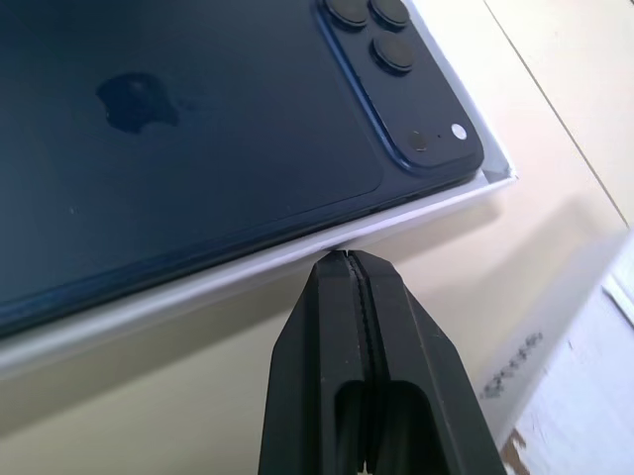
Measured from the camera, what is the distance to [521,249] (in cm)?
15.9

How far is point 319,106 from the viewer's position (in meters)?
0.106

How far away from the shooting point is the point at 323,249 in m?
0.096

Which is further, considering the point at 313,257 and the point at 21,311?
the point at 313,257

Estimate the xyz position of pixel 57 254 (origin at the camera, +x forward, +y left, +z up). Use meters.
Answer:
(0.070, 0.046, -0.003)

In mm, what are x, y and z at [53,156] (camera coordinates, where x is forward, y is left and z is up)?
(77, 52, 16)

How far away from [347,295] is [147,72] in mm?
70

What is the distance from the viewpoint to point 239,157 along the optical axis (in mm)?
90

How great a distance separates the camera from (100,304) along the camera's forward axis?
7.3 centimetres

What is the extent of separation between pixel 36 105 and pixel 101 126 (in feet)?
0.043

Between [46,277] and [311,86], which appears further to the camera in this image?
[311,86]

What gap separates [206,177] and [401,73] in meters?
0.076

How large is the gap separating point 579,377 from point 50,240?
0.140m

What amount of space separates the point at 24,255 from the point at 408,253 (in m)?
0.106

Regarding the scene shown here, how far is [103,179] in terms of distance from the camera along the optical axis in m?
0.078

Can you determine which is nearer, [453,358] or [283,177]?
[453,358]

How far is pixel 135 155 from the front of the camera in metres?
0.082

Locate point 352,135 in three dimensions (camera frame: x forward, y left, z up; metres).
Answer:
(0.106, -0.011, 0.028)

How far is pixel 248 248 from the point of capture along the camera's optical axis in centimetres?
8.4

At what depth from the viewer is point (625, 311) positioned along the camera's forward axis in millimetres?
128
